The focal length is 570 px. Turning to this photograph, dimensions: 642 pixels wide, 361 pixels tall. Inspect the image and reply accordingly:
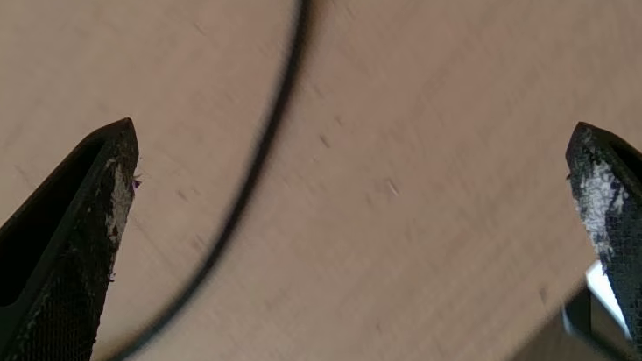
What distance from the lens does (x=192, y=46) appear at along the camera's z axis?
0.201 metres

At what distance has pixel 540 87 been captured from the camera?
0.206 meters

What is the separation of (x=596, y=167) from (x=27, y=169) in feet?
0.659

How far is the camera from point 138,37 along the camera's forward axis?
205mm

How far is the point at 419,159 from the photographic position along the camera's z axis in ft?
0.698

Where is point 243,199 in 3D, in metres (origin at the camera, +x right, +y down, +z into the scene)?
(-0.029, 0.007, 0.207)

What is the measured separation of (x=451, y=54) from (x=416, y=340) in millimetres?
112

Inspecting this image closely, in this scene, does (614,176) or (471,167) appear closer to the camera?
(614,176)

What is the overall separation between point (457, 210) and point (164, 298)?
0.116 m

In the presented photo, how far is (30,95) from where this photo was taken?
21.5 centimetres

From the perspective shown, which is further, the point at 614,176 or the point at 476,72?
the point at 476,72

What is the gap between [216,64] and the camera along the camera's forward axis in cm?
20.0

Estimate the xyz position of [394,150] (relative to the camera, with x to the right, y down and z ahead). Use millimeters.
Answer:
(27, -11, 212)

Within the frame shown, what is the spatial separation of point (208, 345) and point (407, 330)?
0.080m

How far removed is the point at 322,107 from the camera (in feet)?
0.646

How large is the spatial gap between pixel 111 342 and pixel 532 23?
19.8 cm

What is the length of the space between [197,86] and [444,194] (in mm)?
99

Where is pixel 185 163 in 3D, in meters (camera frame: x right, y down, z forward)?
(-0.050, -0.006, 0.205)

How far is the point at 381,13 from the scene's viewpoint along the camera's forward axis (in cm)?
19.1

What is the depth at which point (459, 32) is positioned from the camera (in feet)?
0.652
